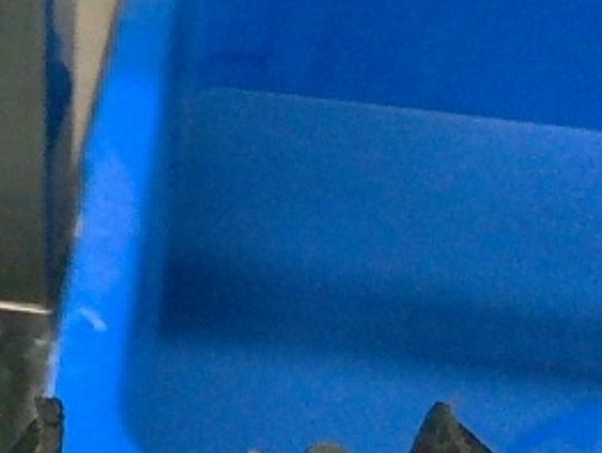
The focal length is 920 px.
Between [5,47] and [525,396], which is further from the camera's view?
[525,396]

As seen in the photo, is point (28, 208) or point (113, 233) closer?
point (113, 233)

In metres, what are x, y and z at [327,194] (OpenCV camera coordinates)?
(0.012, -0.015, 0.444)

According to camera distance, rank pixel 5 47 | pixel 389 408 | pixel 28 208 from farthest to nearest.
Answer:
pixel 389 408, pixel 28 208, pixel 5 47

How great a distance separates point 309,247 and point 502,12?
0.14 meters

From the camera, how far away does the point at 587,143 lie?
49.6 centimetres

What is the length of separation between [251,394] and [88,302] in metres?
0.19

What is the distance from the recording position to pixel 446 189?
0.46m

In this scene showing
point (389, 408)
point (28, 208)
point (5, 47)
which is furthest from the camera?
point (389, 408)

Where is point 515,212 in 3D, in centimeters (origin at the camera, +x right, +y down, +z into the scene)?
(10.1, -0.6, 46.1)

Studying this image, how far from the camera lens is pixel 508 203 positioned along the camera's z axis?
0.46 meters

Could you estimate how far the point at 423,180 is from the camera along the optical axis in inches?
18.14

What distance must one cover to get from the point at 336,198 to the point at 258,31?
0.293 feet

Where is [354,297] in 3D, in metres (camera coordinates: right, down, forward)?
(0.023, 0.032, 0.413)

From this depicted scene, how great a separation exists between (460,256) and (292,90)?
0.12 metres

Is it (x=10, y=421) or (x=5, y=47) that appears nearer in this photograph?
(x=5, y=47)

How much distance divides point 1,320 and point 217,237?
0.11 meters

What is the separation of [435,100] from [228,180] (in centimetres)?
11.9

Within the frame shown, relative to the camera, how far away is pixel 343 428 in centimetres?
37.3

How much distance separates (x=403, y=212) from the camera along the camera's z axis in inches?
17.58

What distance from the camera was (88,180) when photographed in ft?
0.72

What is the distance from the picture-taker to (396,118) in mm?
482

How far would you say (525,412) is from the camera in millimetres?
395
